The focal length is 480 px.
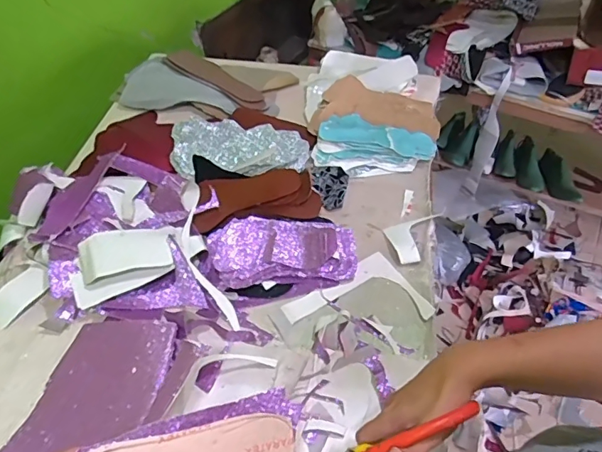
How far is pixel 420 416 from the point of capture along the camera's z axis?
40.0 centimetres

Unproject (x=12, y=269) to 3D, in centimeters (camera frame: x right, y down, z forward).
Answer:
(-38.8, 5.7, 70.6)

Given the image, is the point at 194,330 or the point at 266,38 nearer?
the point at 194,330

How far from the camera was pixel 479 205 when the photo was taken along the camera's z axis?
1731mm

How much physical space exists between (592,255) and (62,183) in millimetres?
1599

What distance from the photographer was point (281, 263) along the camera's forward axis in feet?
2.202

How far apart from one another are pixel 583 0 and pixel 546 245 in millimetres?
772

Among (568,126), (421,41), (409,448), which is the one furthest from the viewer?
(421,41)

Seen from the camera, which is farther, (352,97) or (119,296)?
(352,97)

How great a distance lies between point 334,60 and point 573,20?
28.78 inches

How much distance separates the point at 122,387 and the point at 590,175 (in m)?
1.499

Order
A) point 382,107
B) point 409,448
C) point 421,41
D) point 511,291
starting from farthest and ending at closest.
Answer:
point 511,291 → point 421,41 → point 382,107 → point 409,448

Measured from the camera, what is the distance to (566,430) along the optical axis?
458mm

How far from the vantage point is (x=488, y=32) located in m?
1.203

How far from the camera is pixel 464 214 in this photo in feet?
5.706

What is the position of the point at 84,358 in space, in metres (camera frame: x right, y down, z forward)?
(-0.249, 0.152, 0.601)

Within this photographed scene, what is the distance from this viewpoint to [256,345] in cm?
61.1

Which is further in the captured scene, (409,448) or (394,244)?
(394,244)

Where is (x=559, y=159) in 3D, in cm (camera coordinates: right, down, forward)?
(84.1, -21.6, 148.1)

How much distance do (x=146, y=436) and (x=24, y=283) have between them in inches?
15.51

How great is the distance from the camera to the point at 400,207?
2.462 feet

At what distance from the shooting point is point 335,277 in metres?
0.664

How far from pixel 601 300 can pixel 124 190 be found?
1.418m
